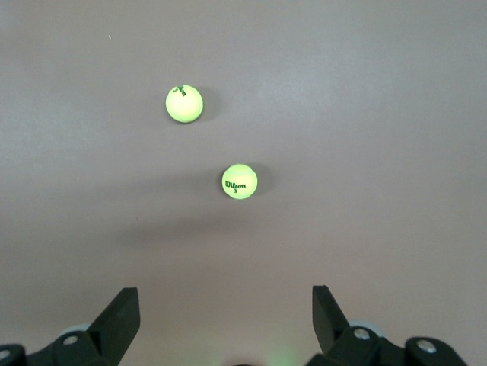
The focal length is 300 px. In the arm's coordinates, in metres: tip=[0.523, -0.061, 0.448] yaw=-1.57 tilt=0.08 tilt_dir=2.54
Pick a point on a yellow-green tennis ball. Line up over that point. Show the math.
Yellow-green tennis ball: pixel (183, 101)
Where the gripper would land: (246, 178)
Gap right in the image ~ -0.111 m
Gap up in the image ~ 0.141 m
Image right, in the arm's axes = (cos(yaw), sin(yaw)) = (cos(-1.57), sin(-1.57)) = (0.001, -1.000)
Image up, in the arm's axes = (-sin(yaw), cos(yaw)) = (1.000, 0.001)
Move = gap right * image right + gap up * image up = -0.111 * (0.001, -1.000) + 0.141 * (1.000, 0.001) = (0.141, 0.111) m
New position = tip + move = (0.523, -0.061) + (0.141, 0.111) = (0.664, 0.050) m
Length of the move = sqrt(0.141**2 + 0.111**2) = 0.179 m
Lined up before moving (within 0.02 m)? 0.179 >= 0.02, so no
